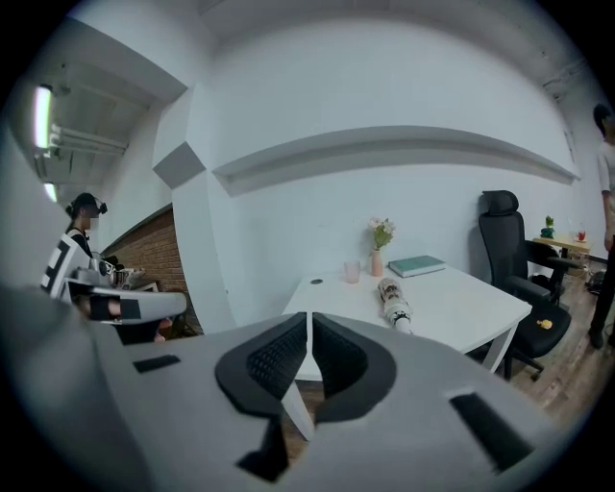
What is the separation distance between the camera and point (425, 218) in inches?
28.56

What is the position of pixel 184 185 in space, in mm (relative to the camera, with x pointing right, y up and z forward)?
(-827, 379, 756)

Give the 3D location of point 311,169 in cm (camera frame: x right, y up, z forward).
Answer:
(1.5, 42.9, 79.6)

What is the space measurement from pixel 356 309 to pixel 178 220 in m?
1.190

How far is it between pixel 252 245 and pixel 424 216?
3.589ft

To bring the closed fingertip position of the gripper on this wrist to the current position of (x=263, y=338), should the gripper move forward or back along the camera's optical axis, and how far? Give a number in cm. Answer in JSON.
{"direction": "back", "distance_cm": 3.8}

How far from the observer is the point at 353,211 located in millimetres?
795

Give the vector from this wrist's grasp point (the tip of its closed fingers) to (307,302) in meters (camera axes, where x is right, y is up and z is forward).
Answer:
(-0.002, -0.191, 0.463)

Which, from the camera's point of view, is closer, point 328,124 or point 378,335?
point 378,335

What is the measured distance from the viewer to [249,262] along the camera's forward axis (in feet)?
3.108

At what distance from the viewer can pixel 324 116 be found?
1.939 ft

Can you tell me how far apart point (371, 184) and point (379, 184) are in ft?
0.149

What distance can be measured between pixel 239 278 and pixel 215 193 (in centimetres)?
57.1

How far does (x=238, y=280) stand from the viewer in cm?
90.4

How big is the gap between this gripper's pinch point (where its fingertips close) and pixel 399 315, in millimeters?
337

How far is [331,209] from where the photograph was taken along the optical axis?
0.813 meters

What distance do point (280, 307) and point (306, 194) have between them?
30.18 inches

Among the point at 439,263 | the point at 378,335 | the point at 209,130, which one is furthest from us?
the point at 209,130

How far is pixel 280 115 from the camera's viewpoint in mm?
622

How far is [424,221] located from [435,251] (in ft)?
0.681

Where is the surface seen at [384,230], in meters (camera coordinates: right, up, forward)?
(0.368, 0.062, 0.658)

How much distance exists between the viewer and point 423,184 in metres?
0.700

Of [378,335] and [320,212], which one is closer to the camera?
[378,335]

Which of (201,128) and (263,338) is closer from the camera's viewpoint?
(263,338)

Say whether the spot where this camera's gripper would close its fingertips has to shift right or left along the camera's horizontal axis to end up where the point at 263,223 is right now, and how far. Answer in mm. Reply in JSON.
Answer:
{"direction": "left", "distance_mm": 280}

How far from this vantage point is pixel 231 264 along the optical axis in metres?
0.858

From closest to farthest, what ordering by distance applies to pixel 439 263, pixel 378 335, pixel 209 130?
pixel 378 335, pixel 439 263, pixel 209 130
